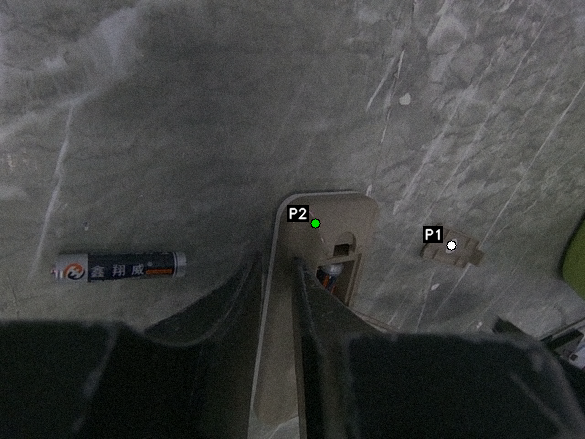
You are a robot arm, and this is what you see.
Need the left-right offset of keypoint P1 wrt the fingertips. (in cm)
right by 11.1 cm
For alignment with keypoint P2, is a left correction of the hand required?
no
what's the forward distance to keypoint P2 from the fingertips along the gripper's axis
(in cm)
about 1.5 cm
